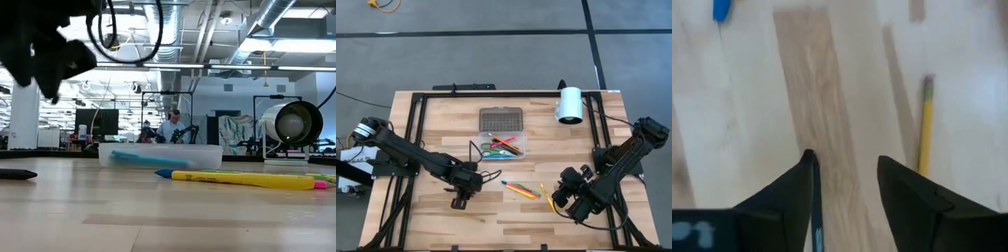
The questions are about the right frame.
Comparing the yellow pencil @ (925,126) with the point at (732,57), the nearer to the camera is the point at (732,57).
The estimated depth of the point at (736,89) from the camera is 17.6cm.
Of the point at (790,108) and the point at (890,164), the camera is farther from the point at (790,108).
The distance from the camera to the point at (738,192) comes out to 17.5cm.
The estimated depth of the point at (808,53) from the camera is 18.7cm.
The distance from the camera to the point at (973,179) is 21.7cm.
